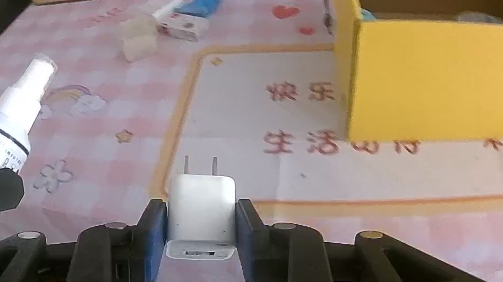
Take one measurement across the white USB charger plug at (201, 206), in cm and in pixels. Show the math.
Actual span ≈ 3.1 cm
Endpoints: (200, 259), (203, 175)
Span in pixels = √((203 - 200)² + (259 - 175)²) = 84 px
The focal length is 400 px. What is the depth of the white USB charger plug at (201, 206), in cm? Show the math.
Depth = focal length · actual span / span in pixels = 400 · 3.1 / 84 = 14.8 cm
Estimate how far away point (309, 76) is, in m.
0.381
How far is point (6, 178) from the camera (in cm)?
15.9
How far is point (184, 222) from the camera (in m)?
0.132
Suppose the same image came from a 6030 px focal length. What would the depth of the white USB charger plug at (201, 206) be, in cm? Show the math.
Depth = focal length · actual span / span in pixels = 6030 · 3.1 / 84 = 222.5 cm
